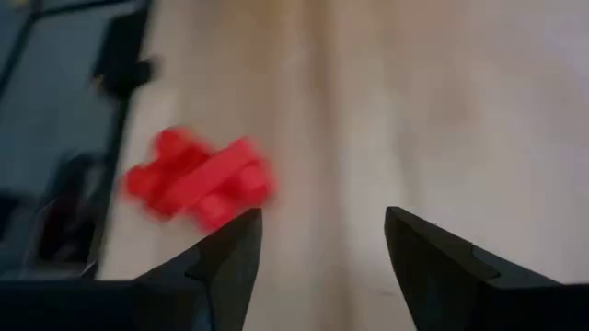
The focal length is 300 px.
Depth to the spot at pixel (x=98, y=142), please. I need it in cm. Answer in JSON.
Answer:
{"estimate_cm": 26.4}
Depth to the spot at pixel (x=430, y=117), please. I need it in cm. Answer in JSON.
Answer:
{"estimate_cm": 21.1}
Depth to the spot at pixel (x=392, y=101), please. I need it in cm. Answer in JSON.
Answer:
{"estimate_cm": 22.1}
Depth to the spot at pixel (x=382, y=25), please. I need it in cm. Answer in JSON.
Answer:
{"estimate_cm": 24.8}
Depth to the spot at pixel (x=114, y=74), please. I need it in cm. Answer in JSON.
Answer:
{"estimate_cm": 29.0}
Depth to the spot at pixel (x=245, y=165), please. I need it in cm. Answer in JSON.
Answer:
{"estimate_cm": 19.3}
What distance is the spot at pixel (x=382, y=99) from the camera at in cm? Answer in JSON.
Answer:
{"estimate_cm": 22.3}
